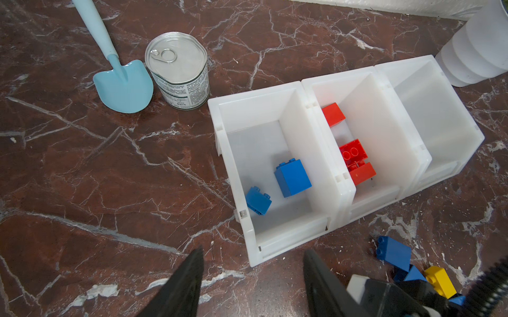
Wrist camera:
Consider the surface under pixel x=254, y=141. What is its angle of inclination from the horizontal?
about 1°
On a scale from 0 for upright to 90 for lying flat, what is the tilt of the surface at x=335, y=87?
about 0°
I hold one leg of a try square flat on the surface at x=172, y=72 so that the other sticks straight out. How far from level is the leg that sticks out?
about 84°
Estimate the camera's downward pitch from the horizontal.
about 71°
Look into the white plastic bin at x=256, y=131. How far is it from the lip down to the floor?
about 3.0 in
